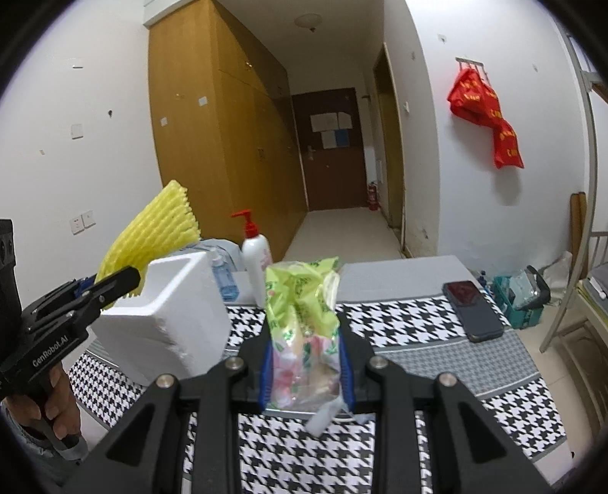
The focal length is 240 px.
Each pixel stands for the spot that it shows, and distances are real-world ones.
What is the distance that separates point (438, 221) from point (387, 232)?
1540 mm

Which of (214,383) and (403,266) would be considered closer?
(214,383)

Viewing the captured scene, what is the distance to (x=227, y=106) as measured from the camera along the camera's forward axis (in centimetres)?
137.2

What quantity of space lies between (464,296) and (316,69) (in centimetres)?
402.9

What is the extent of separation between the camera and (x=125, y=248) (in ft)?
0.463

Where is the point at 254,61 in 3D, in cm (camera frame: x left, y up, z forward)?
(50.3, 188.2, 178.2)

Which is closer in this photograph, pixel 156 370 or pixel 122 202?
pixel 156 370

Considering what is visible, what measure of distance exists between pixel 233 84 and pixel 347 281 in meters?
1.734

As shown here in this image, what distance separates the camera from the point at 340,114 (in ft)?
10.888

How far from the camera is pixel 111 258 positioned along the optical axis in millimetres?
136

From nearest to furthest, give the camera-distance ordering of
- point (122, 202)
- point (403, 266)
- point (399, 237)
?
point (403, 266) → point (122, 202) → point (399, 237)

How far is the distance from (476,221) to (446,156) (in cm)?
44.2

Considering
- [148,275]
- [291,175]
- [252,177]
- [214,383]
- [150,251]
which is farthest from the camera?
[291,175]

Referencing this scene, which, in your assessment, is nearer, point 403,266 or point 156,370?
point 156,370

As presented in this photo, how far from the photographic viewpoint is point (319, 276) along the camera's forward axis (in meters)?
0.123

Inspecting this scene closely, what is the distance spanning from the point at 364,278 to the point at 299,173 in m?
3.405

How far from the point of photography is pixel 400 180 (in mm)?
2529

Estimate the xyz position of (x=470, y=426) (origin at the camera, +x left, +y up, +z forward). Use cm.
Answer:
(-5.2, -5.5, 4.2)

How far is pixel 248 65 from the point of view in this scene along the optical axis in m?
1.662

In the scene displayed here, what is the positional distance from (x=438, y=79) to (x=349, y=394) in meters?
1.449

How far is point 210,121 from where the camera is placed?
1278 millimetres

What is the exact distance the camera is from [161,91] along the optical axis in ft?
3.934

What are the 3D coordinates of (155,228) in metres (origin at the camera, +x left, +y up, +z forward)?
(0.111, 0.015, 0.149)
